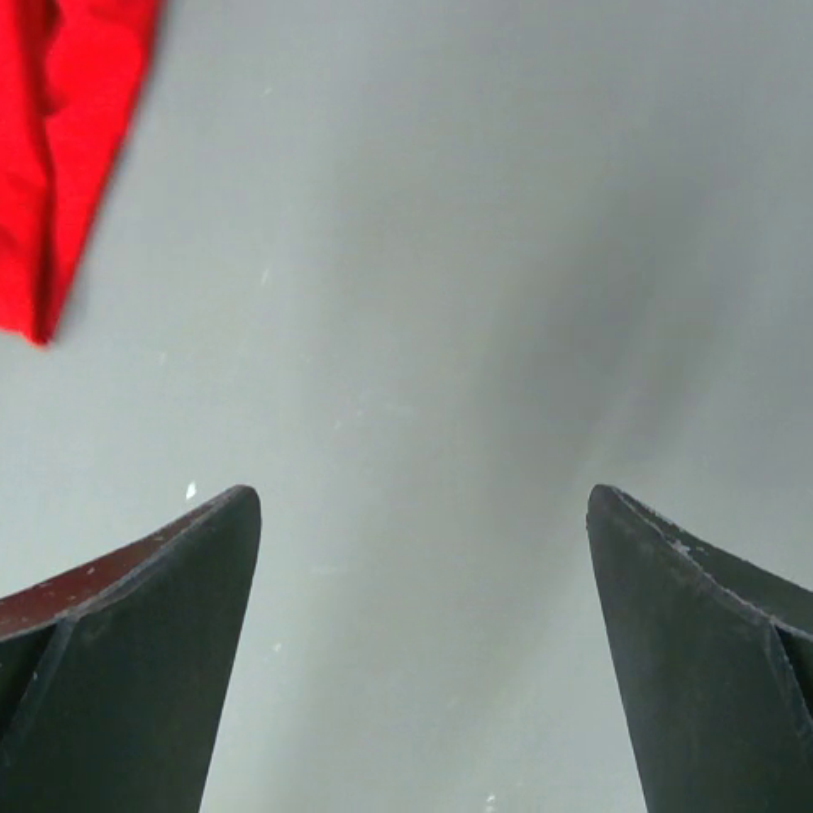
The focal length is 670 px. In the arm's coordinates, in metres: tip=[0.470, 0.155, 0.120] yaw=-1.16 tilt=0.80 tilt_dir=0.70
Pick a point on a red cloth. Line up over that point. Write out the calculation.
Red cloth: at (16, 88)
Where the gripper would land: (501, 437)
Error right in the picture ≈ -0.194 m
Error up in the picture ≈ 0.134 m
Picture right, in the arm's axes = (cos(yaw), sin(yaw)) = (cos(-1.16), sin(-1.16)) = (0.399, -0.917)
Picture up, in the arm's axes = (-sin(yaw), cos(yaw)) = (0.917, 0.399)
Move = error right * picture right + error up * picture up = -0.194 * (0.399, -0.917) + 0.134 * (0.917, 0.399) = (0.045, 0.231) m
New position = tip + move = (0.470, 0.155) + (0.045, 0.231) = (0.515, 0.386) m
Length of the move = sqrt(0.045^2 + 0.231^2) = 0.235 m
Lined up already (within 0.02 m)? 0.235 >= 0.02, so no
